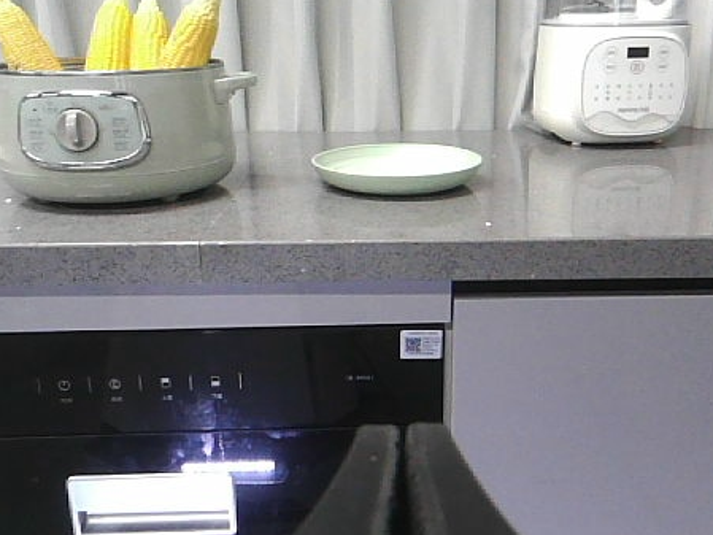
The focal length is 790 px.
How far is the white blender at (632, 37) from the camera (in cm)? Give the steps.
True size ≈ 21.3 cm
Edge pixels: (539, 37), (688, 37)
Size in pixels = 688 - 539 = 149 px
Distance = focal length × true size / size in pixels = 790 × 21.3 / 149 = 112.9 cm
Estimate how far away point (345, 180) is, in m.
0.884
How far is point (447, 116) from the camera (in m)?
1.367
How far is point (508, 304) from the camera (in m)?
0.759
